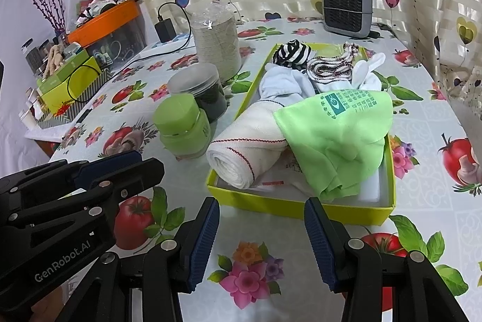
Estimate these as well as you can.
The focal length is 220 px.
Give the pixel coordinates of a rolled white towel. -> (244, 151)
